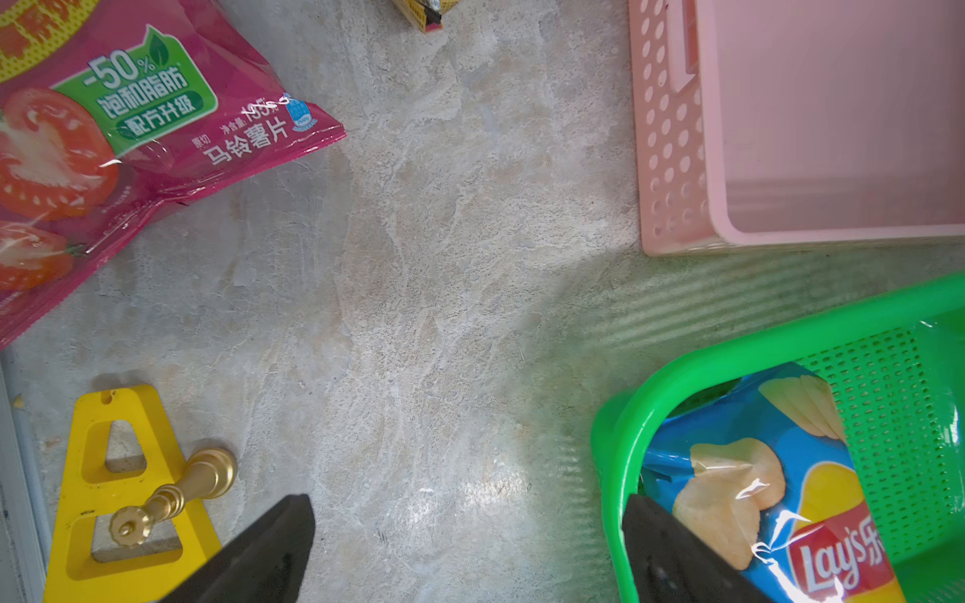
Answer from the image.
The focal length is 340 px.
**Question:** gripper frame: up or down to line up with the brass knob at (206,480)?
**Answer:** down

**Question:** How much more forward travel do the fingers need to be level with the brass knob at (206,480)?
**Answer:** 7.7 cm

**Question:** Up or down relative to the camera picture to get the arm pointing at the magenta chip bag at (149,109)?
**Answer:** up

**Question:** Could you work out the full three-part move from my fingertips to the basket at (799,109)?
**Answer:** 25.9 cm right, then 10.2 cm up, then 24.3 cm forward

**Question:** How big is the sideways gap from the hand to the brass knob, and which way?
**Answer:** 16.0 cm left

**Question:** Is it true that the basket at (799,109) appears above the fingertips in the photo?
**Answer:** yes

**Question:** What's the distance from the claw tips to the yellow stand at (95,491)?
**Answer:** 25.7 cm

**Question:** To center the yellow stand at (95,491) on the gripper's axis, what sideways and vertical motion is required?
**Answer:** 22.7 cm left, then 9.4 cm down

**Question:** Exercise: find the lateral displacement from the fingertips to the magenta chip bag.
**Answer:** 15.7 cm left

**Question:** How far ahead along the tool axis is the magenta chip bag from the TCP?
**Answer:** 12.7 cm

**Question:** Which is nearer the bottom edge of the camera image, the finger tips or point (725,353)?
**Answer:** the finger tips

